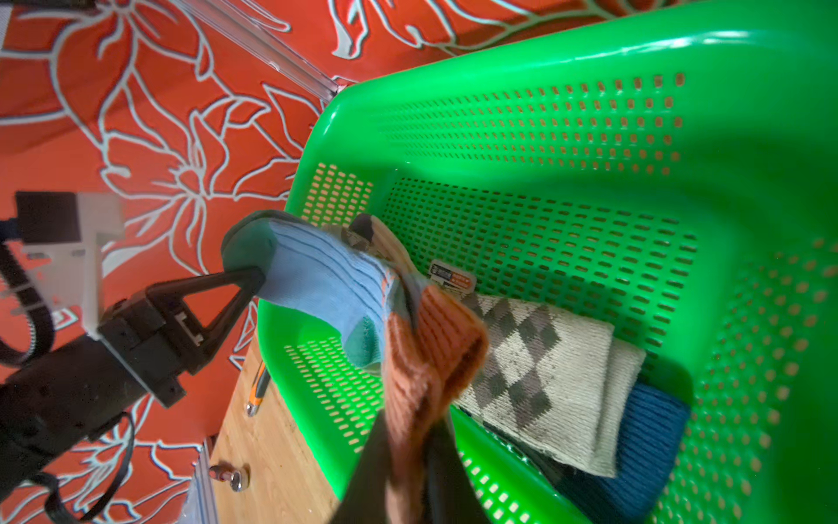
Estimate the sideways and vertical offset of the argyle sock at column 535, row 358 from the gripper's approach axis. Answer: Go 7.8 centimetres to the right and 4.9 centimetres down.
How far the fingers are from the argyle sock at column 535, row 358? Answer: Around 12.0 centimetres, I'd say.
